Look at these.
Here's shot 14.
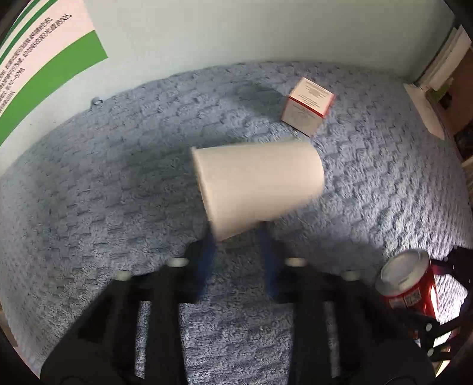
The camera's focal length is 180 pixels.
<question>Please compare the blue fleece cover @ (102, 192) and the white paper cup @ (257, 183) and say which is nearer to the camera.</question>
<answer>white paper cup</answer>
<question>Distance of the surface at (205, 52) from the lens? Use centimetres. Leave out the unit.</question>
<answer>21.1</answer>
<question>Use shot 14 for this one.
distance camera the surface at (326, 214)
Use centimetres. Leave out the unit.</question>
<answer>15.3</answer>
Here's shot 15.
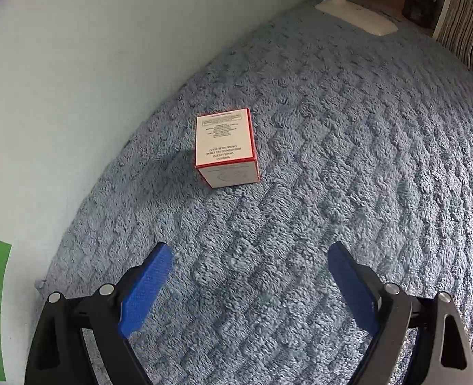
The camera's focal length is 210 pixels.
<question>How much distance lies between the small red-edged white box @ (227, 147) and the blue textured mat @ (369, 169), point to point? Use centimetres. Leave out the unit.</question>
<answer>12.3</answer>
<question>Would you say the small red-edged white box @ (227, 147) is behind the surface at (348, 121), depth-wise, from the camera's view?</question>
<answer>no</answer>
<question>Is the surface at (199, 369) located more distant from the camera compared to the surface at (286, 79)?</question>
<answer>no</answer>
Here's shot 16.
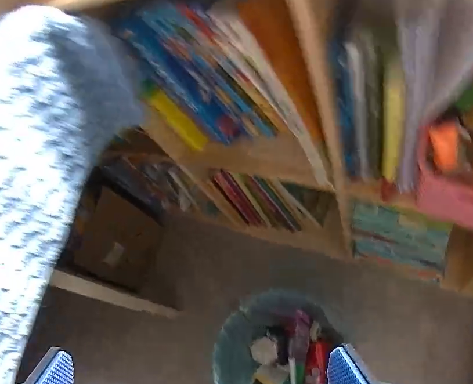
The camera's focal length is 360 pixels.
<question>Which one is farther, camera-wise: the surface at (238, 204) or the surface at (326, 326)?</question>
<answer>surface at (238, 204)</answer>
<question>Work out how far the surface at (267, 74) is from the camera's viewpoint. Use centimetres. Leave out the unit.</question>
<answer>35.8</answer>
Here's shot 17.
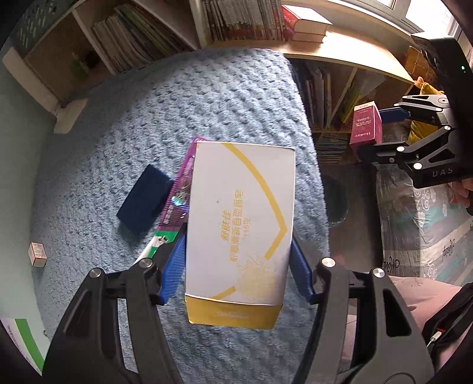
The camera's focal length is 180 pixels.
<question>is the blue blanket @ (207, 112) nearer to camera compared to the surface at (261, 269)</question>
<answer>no</answer>
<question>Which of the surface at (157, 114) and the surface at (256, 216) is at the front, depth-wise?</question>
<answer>surface at (256, 216)</answer>
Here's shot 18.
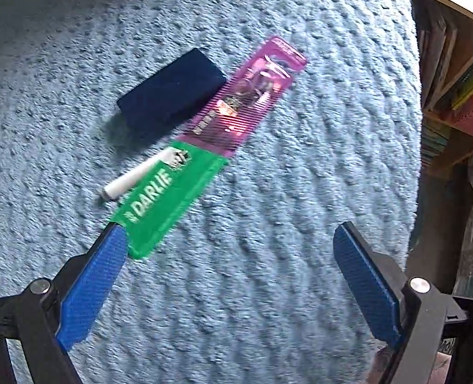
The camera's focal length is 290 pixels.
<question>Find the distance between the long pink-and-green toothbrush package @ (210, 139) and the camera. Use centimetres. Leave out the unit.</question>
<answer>22.3</answer>
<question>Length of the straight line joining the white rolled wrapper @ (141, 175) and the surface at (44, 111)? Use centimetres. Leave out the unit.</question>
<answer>15.6</answer>
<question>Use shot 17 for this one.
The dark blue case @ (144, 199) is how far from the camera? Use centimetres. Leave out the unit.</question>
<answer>21.6</answer>
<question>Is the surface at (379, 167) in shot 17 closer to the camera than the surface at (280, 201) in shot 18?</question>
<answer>no</answer>
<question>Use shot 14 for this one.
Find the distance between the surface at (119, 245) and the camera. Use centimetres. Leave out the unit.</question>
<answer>13.8</answer>
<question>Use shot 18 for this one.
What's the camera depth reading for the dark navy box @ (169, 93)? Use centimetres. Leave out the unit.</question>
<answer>22.6</answer>
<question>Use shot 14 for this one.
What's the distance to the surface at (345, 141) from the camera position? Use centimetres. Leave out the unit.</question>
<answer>17.6</answer>
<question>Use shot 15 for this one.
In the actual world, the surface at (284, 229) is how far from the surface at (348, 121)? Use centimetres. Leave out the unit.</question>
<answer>12.3</answer>
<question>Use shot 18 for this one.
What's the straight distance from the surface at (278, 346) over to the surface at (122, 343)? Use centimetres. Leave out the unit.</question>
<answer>12.7</answer>
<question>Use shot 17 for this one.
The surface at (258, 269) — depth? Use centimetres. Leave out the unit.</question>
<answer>10.1</answer>
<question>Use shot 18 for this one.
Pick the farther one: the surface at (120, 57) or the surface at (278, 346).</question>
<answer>surface at (120, 57)</answer>
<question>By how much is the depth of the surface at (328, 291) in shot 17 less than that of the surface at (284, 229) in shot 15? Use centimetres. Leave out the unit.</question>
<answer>10.0</answer>
